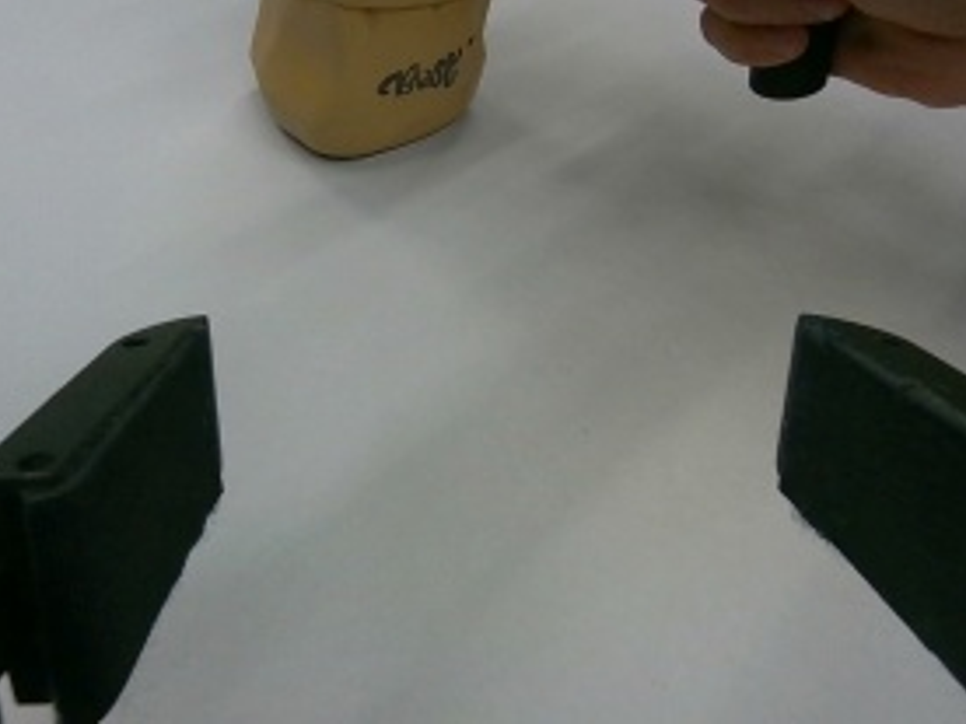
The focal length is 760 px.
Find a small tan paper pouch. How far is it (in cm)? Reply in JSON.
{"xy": [379, 33], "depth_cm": 23.1}
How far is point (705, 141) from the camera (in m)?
0.30
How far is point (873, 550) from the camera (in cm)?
8.3
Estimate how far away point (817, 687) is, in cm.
18.0
